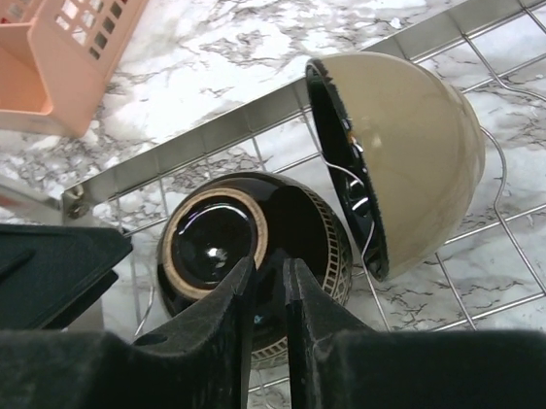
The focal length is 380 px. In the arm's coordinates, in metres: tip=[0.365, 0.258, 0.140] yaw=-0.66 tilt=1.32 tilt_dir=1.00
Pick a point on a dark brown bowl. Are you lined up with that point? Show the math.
Dark brown bowl: pixel (218, 246)
Going straight down, the gripper lands at: (333, 317)
Error right in the image: about -0.033 m
Error up in the image: about 0.018 m
Image right, in the arm's axes = (cos(yaw), sin(yaw)) = (cos(-0.66), sin(-0.66)) = (0.790, -0.613)
Image up, in the arm's axes = (-sin(yaw), cos(yaw)) = (0.613, 0.790)
Move = error right * image right + error up * image up = -0.033 * (0.790, -0.613) + 0.018 * (0.613, 0.790) = (-0.015, 0.034) m
Target = tip + move = (0.365, 0.258) + (-0.015, 0.034) = (0.350, 0.292) m
Distance to move = sqrt((-0.015)^2 + 0.034^2) = 0.037 m
Lined up (within 0.02 m)? 0.037 >= 0.02, so no
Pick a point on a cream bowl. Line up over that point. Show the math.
Cream bowl: pixel (422, 139)
Going straight down, the gripper lands at: (333, 317)
Error right in the image: about 0.064 m
Error up in the image: about 0.042 m
Image right, in the arm's axes = (cos(yaw), sin(yaw)) = (cos(-0.66), sin(-0.66)) = (0.790, -0.613)
Image up, in the arm's axes = (-sin(yaw), cos(yaw)) = (0.613, 0.790)
Move = error right * image right + error up * image up = 0.064 * (0.790, -0.613) + 0.042 * (0.613, 0.790) = (0.076, -0.006) m
Target = tip + move = (0.365, 0.258) + (0.076, -0.006) = (0.441, 0.252) m
Distance to move = sqrt(0.076^2 + (-0.006)^2) = 0.076 m
Lined up to begin with (within 0.02 m)? 0.076 >= 0.02, so no
